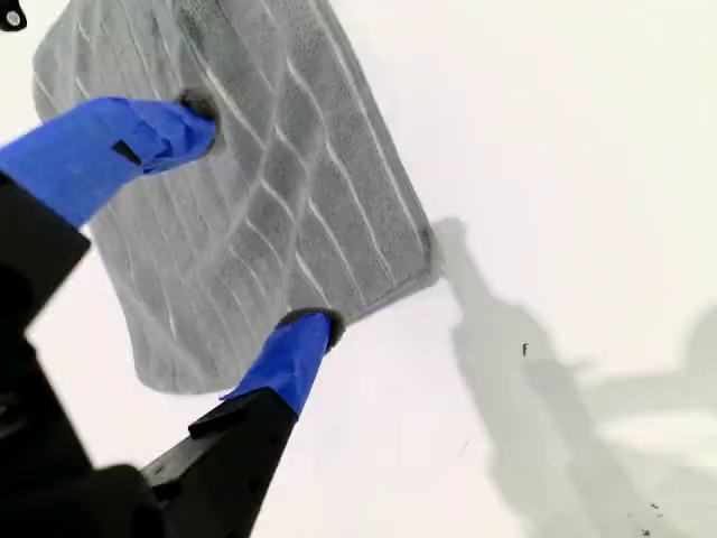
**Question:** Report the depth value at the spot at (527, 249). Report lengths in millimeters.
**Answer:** 195 mm.

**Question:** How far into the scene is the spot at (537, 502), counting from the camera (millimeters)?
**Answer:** That's 208 mm.

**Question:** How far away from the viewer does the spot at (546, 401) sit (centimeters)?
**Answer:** About 20.0 cm.

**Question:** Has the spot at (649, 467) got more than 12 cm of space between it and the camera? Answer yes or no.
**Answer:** Yes

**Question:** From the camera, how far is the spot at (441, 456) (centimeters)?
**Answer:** It's 22.8 cm away.

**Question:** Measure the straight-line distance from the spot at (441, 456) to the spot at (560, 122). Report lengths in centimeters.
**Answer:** They're about 14.8 cm apart.

